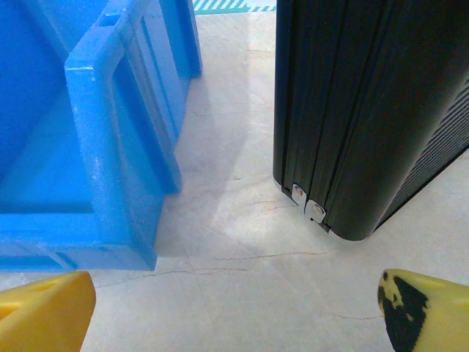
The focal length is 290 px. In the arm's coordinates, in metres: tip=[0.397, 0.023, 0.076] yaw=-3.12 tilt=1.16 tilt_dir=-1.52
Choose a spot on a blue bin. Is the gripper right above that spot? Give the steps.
Blue bin: at (97, 72)
Spot straight below the gripper: (244, 331)
Error right in the image ≈ -0.042 m
Error up in the image ≈ 0.053 m
Image right, in the arm's axes = (cos(yaw), sin(yaw)) = (cos(-3.12), sin(-3.12)) = (-1.000, -0.022)
Image up, in the arm's axes = (-sin(yaw), cos(yaw)) = (0.022, -1.000)
Move = error right × image right + error up × image up = -0.042 × (-1.000, -0.022) + 0.053 × (0.022, -1.000) = (0.043, -0.052) m
Goal = tip + move = (0.397, 0.023) + (0.043, -0.052) = (0.440, -0.029) m
Distance to move = √(0.043² + (-0.052)²) = 0.067 m
Lined up (within 0.02 m)? 0.067 ≥ 0.02, so no
